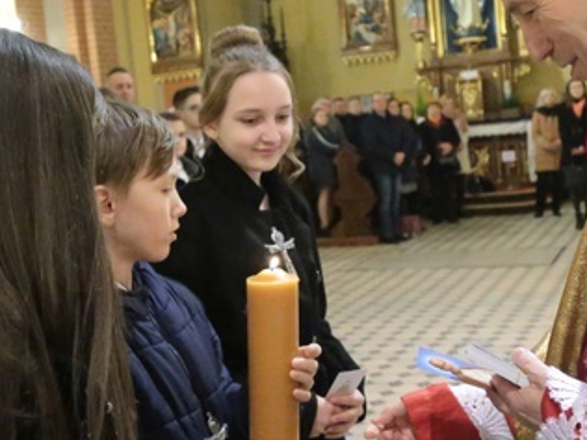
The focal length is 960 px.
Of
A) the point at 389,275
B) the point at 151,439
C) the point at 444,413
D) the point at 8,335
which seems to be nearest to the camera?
the point at 8,335

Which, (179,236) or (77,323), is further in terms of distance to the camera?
(179,236)

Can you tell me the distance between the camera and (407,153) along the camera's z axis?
39.2ft

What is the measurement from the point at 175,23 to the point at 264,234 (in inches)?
494

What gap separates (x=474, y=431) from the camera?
5.50 ft

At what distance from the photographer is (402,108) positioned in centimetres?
1312

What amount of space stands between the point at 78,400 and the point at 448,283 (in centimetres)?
769

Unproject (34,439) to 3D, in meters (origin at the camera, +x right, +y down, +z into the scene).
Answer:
(-0.26, 0.22, 0.93)

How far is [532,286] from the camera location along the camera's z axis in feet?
26.1

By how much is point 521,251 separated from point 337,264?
6.08 ft

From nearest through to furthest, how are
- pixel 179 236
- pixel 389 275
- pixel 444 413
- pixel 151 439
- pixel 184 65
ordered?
1. pixel 151 439
2. pixel 444 413
3. pixel 179 236
4. pixel 389 275
5. pixel 184 65

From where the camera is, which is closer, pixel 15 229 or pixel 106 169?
pixel 15 229

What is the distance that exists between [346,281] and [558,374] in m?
7.76

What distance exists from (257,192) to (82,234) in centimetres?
122

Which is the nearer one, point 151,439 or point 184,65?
point 151,439

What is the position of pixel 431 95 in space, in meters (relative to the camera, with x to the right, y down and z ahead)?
(2.12, -1.93, 15.24)

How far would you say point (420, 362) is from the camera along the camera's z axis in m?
1.52

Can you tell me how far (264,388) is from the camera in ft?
4.31

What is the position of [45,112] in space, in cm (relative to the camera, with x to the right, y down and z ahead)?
(-26, -11, 100)

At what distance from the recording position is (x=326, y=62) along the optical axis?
16030 mm

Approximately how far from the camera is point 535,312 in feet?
22.9

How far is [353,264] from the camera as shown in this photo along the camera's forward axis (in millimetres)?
10116

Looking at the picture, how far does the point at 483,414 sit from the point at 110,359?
0.86 metres
